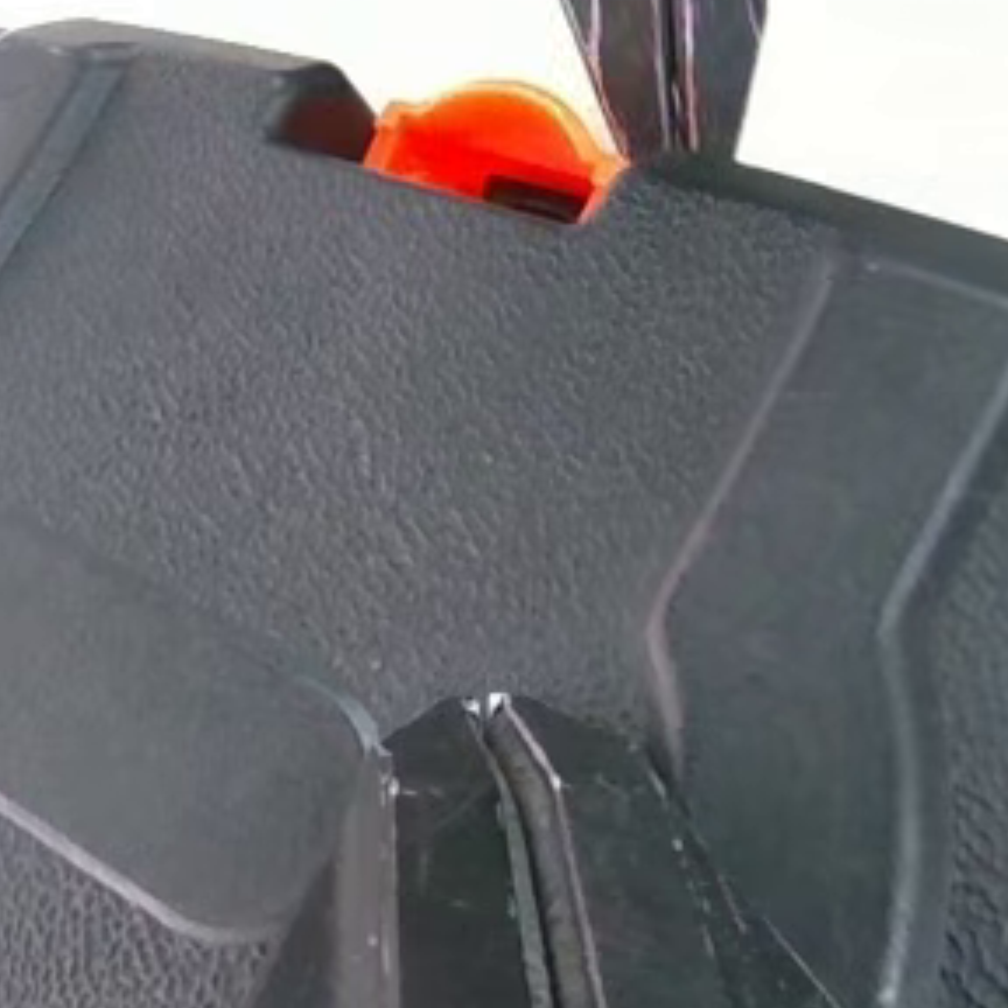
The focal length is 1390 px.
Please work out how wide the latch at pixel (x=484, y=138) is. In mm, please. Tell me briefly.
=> Best guess: 11 mm.
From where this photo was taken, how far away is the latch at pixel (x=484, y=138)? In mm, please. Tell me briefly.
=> Roughly 130 mm from the viewpoint.
